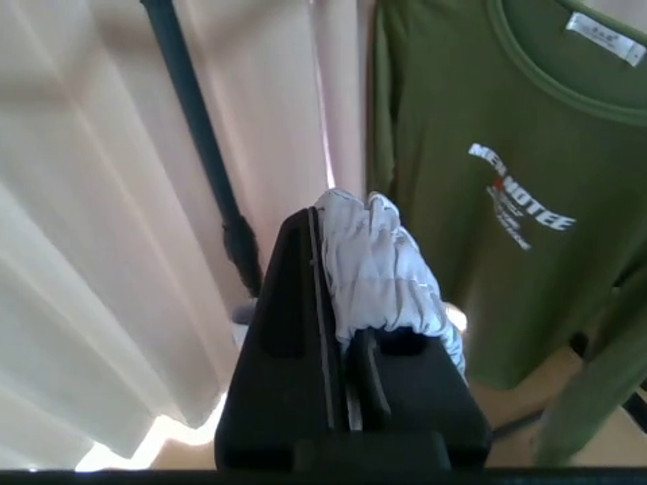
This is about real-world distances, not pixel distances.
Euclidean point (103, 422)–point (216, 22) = 910 mm.
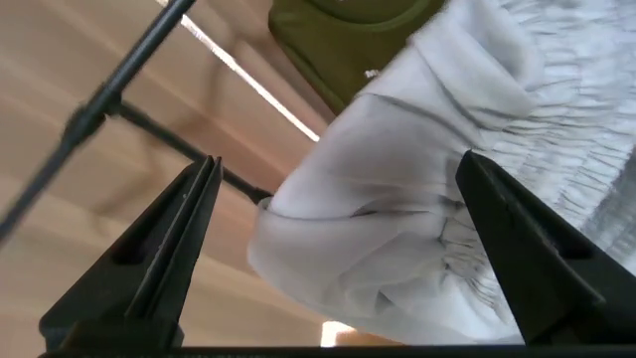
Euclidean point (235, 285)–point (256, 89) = 569 mm.
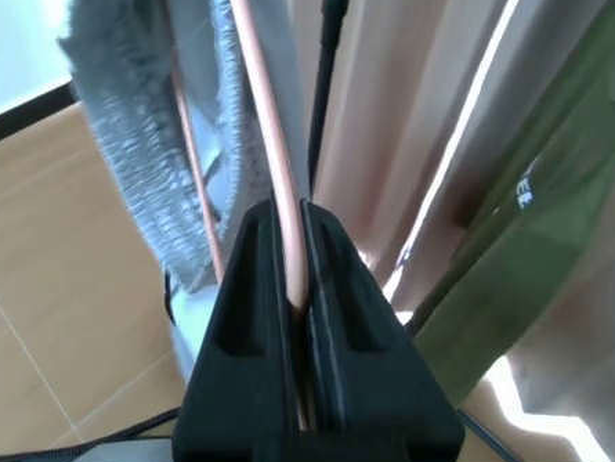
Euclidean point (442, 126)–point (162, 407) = 854 mm.
